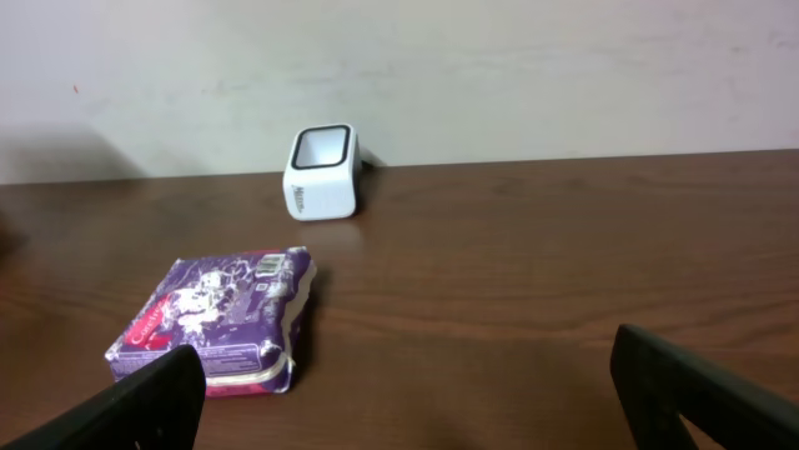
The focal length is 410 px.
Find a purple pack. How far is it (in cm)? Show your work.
Position in the image: (226, 301)
Edge pixels: (126, 329), (299, 319)
Apparent size = √((299 − 126)² + (329 − 319)²) = 173 px
Physical size ≈ 12.6 cm
Distance = focal length × physical size / apparent size = 410 × 12.6 / 173 = 29.9 cm
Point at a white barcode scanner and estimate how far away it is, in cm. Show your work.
Position in the image: (322, 168)
Edge pixels: (285, 172), (356, 172)
Apparent size = 356 − 285 = 71 px
Physical size ≈ 8.9 cm
Distance = focal length × physical size / apparent size = 410 × 8.9 / 71 = 51.4 cm
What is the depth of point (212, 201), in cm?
61.2
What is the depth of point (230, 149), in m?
0.677
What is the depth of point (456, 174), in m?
0.582
